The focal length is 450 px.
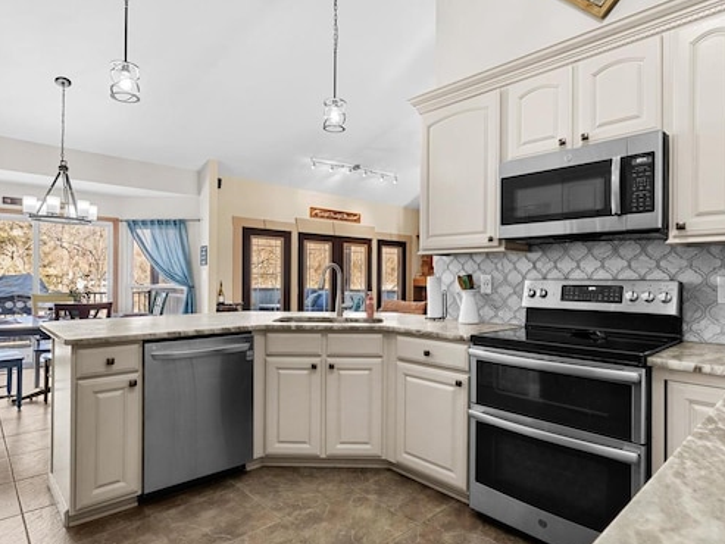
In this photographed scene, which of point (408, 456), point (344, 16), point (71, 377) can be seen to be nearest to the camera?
point (71, 377)

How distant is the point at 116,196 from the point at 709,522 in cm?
691

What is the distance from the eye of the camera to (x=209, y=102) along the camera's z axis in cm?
479

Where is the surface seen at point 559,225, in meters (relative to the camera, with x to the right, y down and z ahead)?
(0.97, -0.23, 2.21)

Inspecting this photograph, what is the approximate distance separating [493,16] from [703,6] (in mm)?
1295

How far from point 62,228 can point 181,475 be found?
4.92m

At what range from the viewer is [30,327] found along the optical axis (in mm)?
3637

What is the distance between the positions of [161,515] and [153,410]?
0.50 metres

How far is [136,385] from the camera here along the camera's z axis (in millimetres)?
2202

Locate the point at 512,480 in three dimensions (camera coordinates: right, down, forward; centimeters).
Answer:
(68, 95, 201)

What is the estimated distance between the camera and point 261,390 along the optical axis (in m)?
2.67

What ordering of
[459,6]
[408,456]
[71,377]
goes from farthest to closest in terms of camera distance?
[459,6] > [408,456] > [71,377]

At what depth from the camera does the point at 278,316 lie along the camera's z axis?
3.10 m

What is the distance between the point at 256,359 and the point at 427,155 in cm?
167

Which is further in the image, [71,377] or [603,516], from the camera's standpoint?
[71,377]

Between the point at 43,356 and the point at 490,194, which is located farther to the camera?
the point at 43,356

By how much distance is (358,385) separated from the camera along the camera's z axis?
2.66m

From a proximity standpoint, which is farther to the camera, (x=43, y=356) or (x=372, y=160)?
(x=372, y=160)

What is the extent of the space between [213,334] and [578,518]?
1941mm

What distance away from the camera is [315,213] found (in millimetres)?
7121

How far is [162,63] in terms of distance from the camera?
415cm

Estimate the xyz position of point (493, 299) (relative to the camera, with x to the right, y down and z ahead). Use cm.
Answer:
(82, 17, 281)

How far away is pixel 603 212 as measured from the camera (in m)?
2.06
